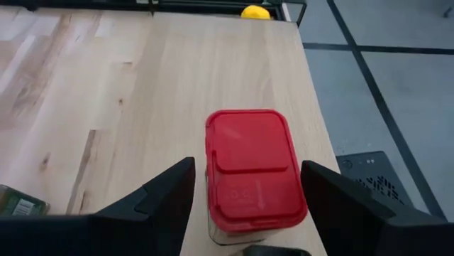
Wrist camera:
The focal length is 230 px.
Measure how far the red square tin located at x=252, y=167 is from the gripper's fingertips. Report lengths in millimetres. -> The gap between the jaw tips and the red square tin located at x=252, y=167 is about 4 mm.
